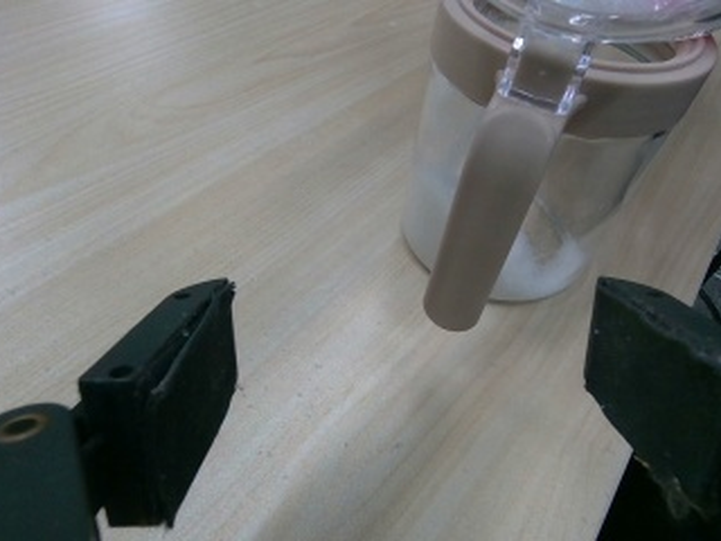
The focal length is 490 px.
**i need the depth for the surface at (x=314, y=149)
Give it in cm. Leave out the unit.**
24.0

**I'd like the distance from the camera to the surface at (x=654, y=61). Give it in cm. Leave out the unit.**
12.5

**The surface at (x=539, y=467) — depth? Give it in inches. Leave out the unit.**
5.8

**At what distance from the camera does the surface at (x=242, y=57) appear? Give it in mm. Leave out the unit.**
294

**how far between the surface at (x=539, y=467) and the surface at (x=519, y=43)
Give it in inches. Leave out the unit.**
4.7

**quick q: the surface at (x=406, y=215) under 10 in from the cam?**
yes

